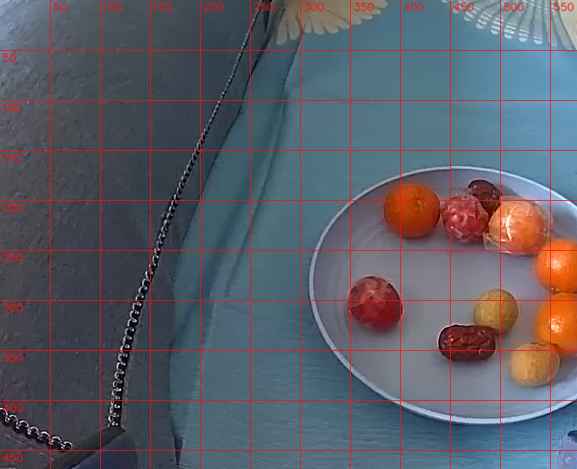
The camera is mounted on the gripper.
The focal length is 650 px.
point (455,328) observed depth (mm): 360
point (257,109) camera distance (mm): 555
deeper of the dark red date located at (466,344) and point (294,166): point (294,166)
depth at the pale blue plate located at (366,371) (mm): 356
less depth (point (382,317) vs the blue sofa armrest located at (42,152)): blue sofa armrest located at (42,152)
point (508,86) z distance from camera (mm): 539
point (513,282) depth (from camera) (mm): 394
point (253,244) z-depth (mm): 433
